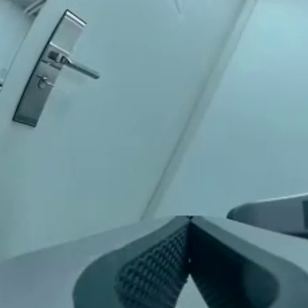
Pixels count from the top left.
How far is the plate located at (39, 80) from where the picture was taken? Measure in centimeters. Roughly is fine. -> 51 cm
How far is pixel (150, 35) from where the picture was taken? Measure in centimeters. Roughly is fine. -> 68 cm
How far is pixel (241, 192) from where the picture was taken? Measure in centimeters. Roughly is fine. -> 93 cm
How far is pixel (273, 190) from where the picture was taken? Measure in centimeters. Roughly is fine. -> 85 cm
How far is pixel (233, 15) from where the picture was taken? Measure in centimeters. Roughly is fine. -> 96 cm
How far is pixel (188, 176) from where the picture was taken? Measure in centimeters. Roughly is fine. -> 110 cm
